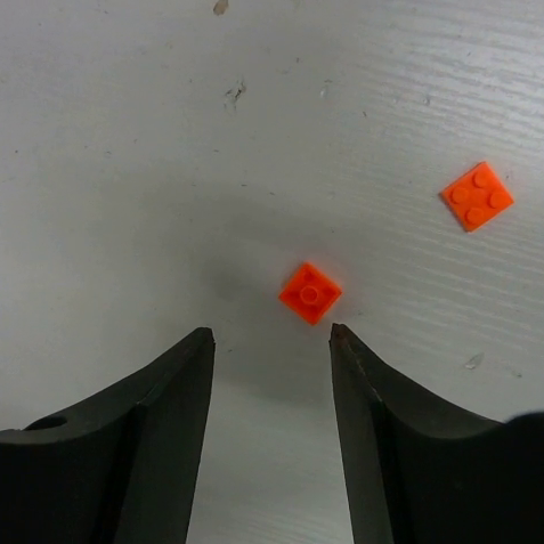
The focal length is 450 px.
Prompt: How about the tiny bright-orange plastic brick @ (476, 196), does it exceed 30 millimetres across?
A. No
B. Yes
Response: A

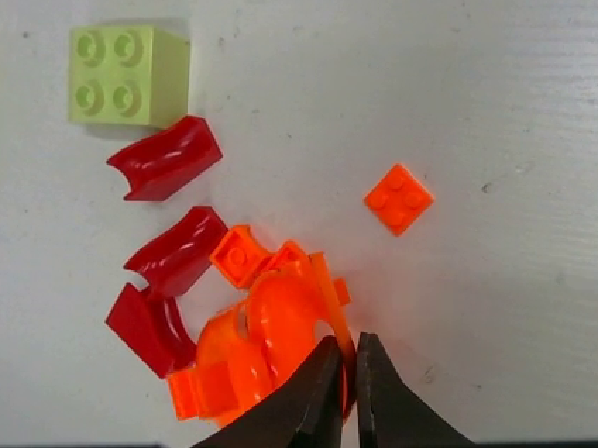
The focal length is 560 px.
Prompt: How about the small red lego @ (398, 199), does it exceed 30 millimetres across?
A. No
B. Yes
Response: A

